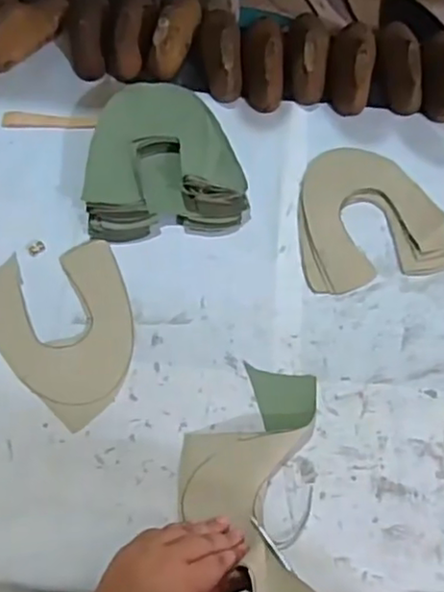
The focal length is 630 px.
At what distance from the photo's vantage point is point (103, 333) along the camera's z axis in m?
0.643

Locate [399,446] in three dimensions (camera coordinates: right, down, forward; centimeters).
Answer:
(17.0, 14.6, 60.4)

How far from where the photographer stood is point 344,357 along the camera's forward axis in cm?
64.3

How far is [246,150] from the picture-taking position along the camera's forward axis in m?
0.752

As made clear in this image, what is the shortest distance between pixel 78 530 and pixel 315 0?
90.3cm

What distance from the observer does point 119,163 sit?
2.265 ft

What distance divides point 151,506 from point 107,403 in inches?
4.34

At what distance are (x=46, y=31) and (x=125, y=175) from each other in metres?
0.269

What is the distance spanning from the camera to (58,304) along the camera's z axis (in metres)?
0.657

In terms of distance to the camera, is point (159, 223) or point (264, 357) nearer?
point (264, 357)

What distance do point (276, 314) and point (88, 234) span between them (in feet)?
0.736

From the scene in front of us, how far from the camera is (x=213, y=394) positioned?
2.026 ft

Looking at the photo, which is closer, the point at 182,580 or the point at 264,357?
the point at 182,580

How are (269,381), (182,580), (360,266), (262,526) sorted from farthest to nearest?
1. (360,266)
2. (269,381)
3. (262,526)
4. (182,580)

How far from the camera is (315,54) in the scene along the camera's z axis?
2.479ft

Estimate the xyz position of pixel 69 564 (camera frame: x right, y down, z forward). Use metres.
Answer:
(-0.135, 0.237, 0.540)

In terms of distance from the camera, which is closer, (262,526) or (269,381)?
(262,526)

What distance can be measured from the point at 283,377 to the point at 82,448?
0.680 feet

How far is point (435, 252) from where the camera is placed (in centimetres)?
69.7

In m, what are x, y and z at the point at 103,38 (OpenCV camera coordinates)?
(-0.146, -0.313, 0.786)

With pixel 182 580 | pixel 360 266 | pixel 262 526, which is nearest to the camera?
pixel 182 580

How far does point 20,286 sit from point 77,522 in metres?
0.255

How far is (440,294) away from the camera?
2.225 feet
